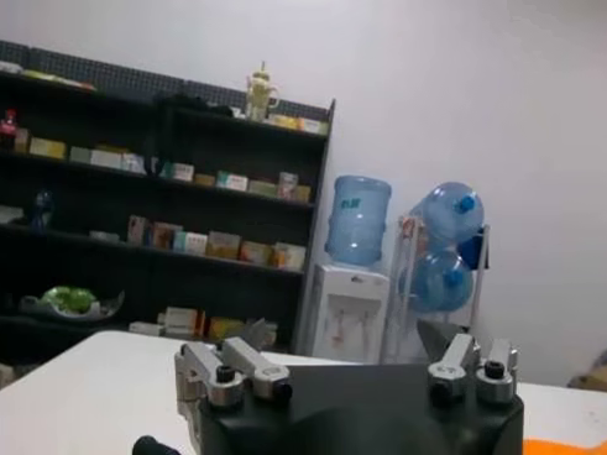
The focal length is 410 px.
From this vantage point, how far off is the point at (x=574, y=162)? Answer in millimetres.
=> around 2232 millimetres
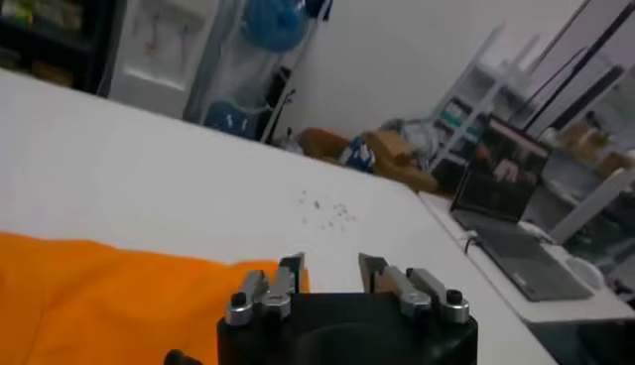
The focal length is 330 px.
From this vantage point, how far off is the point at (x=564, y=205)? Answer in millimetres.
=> around 2242 millimetres
